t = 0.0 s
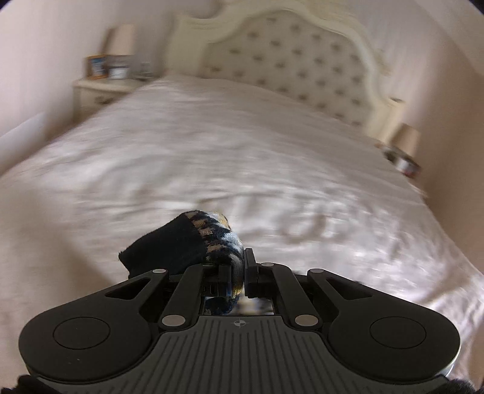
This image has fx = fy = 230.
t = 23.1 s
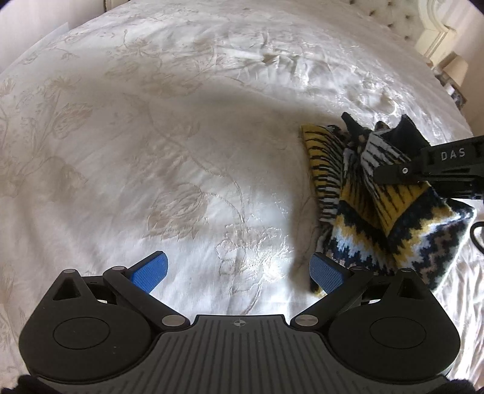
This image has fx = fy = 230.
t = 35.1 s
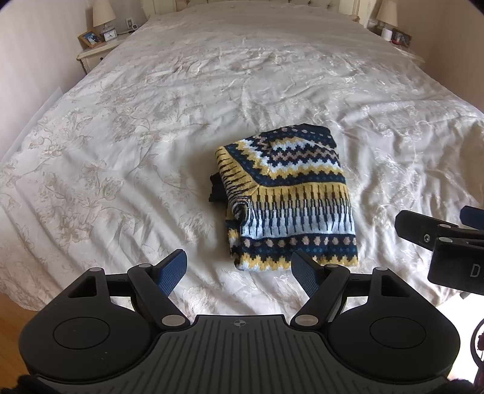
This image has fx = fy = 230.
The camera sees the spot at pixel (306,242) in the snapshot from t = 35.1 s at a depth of 0.298 m.
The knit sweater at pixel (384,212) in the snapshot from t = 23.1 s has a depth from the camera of 0.188 m.
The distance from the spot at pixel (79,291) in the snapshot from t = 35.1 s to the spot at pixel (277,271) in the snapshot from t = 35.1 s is 0.271 m.
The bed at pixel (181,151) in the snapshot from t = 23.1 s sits 0.219 m from the camera.
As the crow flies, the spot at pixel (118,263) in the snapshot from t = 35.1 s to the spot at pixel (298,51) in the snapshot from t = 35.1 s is 0.926 m.
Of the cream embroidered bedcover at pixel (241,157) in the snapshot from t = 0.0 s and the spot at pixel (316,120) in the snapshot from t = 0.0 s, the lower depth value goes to the cream embroidered bedcover at pixel (241,157) in the snapshot from t = 0.0 s.
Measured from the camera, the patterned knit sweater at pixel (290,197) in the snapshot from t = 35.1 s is 0.325 m away.
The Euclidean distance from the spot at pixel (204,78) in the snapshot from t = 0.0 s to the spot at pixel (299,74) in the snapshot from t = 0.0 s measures 0.635 m.
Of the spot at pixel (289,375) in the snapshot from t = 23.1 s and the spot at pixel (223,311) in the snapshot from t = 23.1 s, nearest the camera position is the spot at pixel (289,375) in the snapshot from t = 23.1 s.
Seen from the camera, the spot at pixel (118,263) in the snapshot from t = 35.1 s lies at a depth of 0.295 m.
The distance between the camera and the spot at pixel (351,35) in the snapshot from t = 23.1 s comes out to 0.667 m.
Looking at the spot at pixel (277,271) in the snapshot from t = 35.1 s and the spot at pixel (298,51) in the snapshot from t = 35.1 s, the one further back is the spot at pixel (298,51) in the snapshot from t = 35.1 s.
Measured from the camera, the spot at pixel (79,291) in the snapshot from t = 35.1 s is 0.071 m away.
